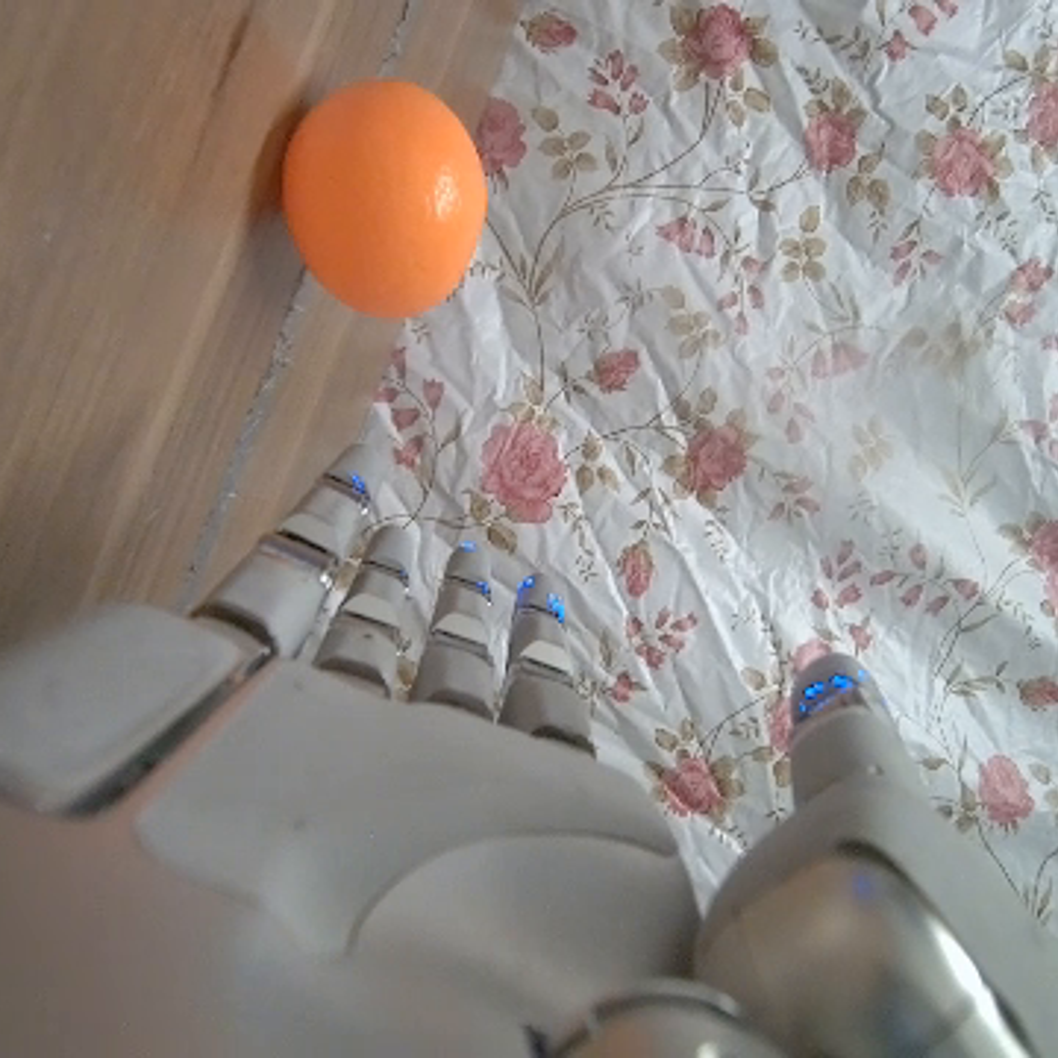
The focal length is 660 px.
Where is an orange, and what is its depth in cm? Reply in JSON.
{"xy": [383, 177], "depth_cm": 22.1}
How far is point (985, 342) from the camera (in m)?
0.599
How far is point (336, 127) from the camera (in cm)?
22.0
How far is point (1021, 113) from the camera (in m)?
0.581
